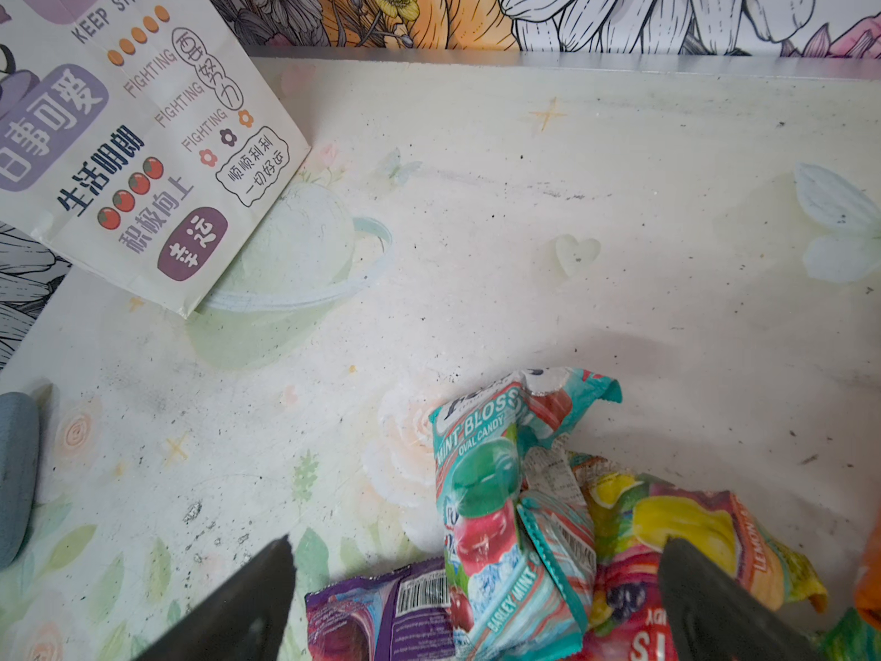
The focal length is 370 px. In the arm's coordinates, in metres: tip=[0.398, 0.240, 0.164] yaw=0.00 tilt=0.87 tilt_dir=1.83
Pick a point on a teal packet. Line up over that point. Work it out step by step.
Teal packet: pixel (490, 484)
Spot straight below the gripper: (519, 536)
Error right in the image ≈ -0.014 m
Error up in the image ≈ 0.019 m
Image right, in the arm's axes = (cos(yaw), sin(yaw)) = (cos(0.00), sin(0.00)) = (1.000, 0.000)
Image up, in the arm's axes = (-sin(yaw), cos(yaw)) = (0.000, 1.000)
Move = error right · image right + error up · image up = -0.014 · (1.000, 0.000) + 0.019 · (0.000, 1.000) = (-0.014, 0.019) m
Goal = tip + move = (0.398, 0.240) + (-0.014, 0.019) = (0.384, 0.259) m
Distance to move = √((-0.014)² + 0.019²) = 0.024 m
Lined up before moving (within 0.02 m)? 0.024 ≥ 0.02, so no
